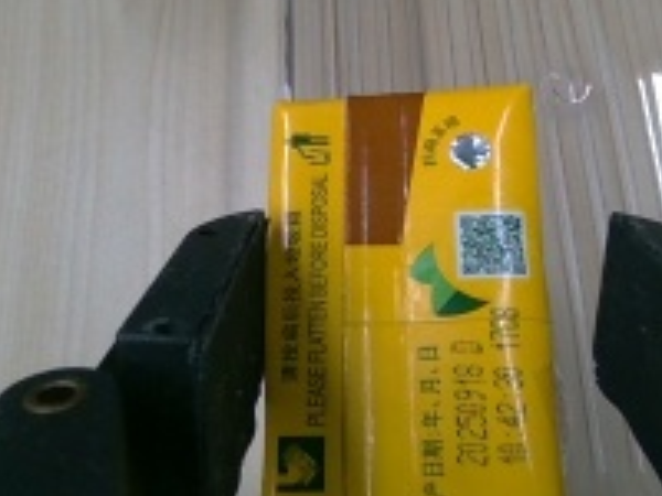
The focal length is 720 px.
Is it more than 50 centimeters from the camera to the spot at pixel (124, 130)?
Answer:
No
Compute the depth of the spot at pixel (54, 408) in camera coordinates. Give it in centimeters. Just the number.
Answer:
6.5
If you measured from the camera, would the spot at pixel (97, 421) or the spot at pixel (375, 434) be closer?
Answer:
spot at pixel (97, 421)
